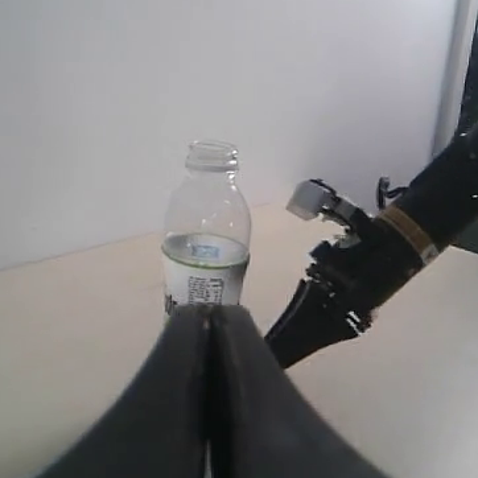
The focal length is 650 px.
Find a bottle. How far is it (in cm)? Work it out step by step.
Position in the image: (206, 219)
Edges: (165, 227), (250, 227)
Apparent size = 250 - 165 = 85 px
Real size ≈ 6.5 cm
Distance from the camera = focal length × real size / apparent size = 650 × 6.5 / 85 = 49.7 cm
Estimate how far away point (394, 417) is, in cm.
52.7
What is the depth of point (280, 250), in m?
0.855
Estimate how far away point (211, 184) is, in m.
0.477
